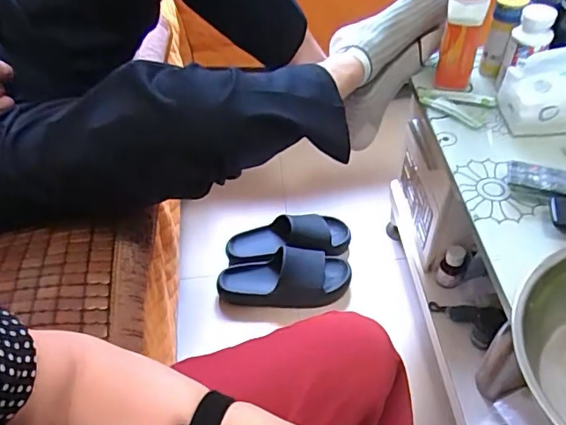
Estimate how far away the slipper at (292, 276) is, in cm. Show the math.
Edges: (218, 276), (352, 276)
Actual span parallel to the image plane ≈ 28.7 cm
Span in pixels = 352 − 218 = 134 px
Focal length ≈ 500 px
Depth = focal length × actual span / span in pixels = 500 × 28.7 / 134 = 107.1 cm
